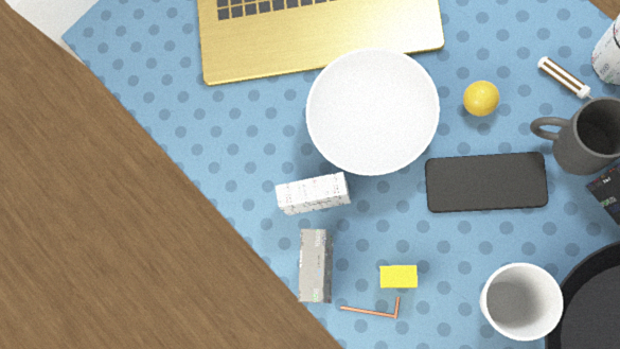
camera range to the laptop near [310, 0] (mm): 845
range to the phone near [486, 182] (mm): 769
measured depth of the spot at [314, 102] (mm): 780
